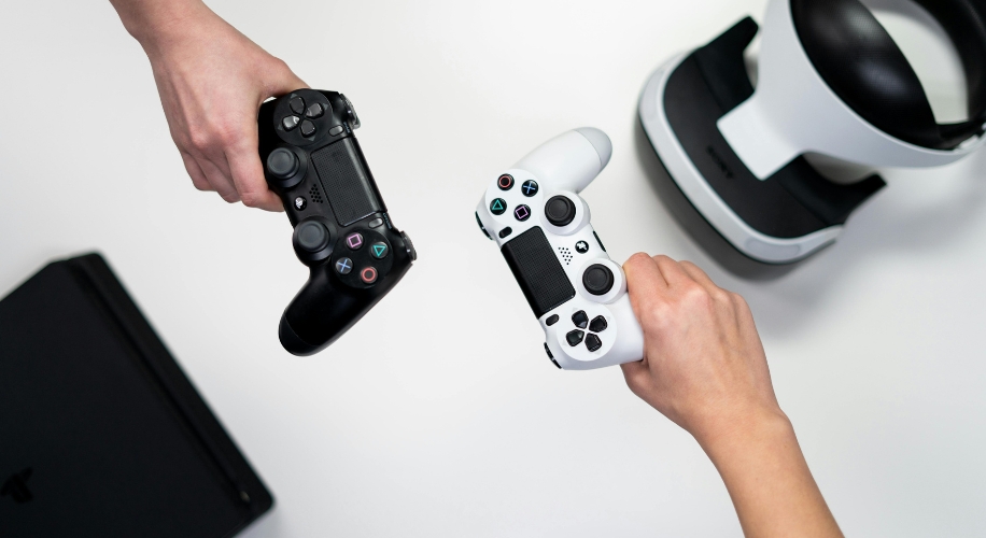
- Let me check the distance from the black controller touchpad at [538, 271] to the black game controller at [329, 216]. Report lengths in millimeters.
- 147 millimeters
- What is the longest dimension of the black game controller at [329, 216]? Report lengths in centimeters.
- 16 centimeters
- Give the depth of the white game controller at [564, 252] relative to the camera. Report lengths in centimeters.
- 60 centimeters
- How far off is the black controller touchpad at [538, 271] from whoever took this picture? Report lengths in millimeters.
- 603 millimeters
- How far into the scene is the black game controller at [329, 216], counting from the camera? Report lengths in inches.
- 23 inches
